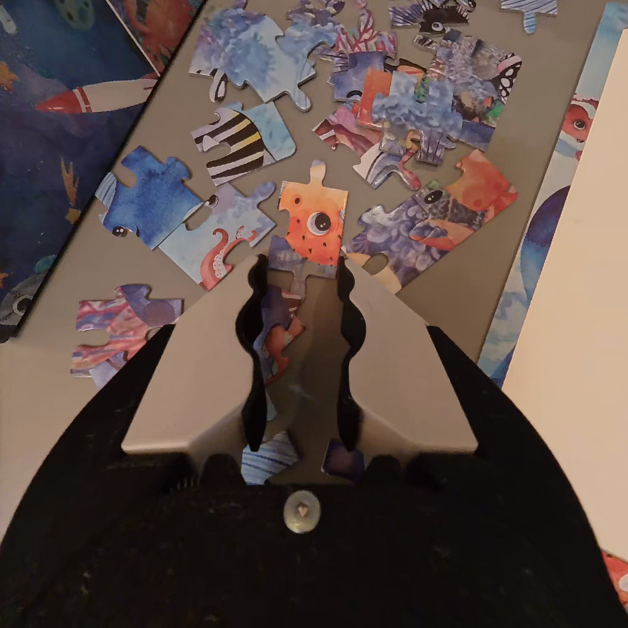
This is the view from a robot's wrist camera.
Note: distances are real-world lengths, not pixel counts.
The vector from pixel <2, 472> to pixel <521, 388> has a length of 8.8 in.
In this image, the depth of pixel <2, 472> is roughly 5.2 in.
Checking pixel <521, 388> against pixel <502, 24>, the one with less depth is pixel <521, 388>.
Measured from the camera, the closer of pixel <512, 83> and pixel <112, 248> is pixel <112, 248>.
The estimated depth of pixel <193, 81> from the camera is 6.4 in.
